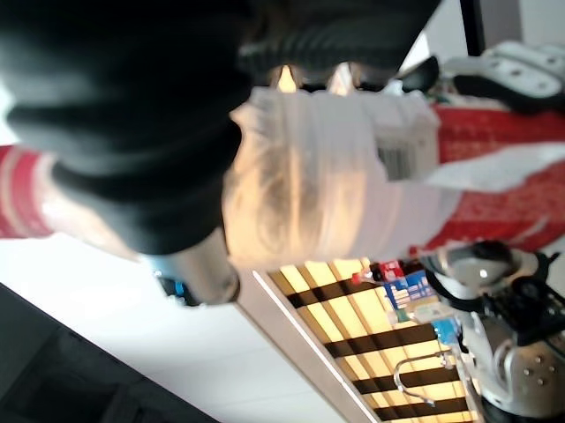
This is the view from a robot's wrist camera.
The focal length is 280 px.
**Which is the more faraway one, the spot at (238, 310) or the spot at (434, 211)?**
the spot at (238, 310)

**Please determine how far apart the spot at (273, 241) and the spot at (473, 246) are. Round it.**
approximately 12 centimeters

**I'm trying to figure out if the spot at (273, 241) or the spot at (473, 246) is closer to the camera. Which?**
the spot at (273, 241)

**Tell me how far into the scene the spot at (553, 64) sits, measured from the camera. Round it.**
approximately 11 centimeters

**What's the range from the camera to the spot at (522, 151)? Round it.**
approximately 10 centimeters

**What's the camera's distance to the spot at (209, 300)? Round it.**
approximately 10 centimeters

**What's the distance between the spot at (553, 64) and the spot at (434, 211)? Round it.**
approximately 8 centimeters

